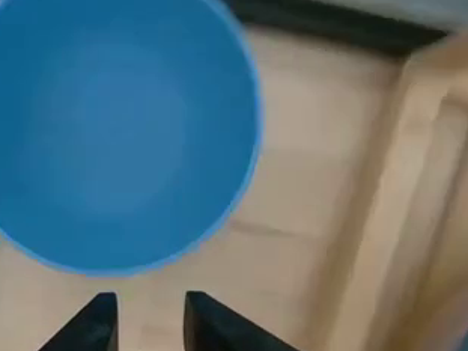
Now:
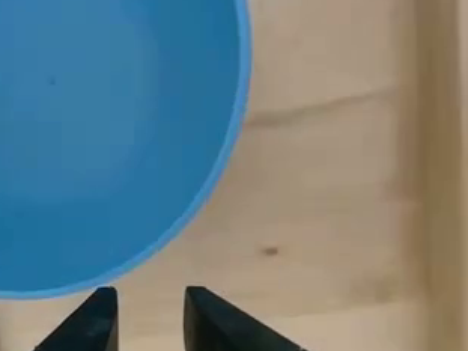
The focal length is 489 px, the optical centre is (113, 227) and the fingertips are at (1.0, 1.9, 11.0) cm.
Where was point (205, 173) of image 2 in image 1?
[205, 227]
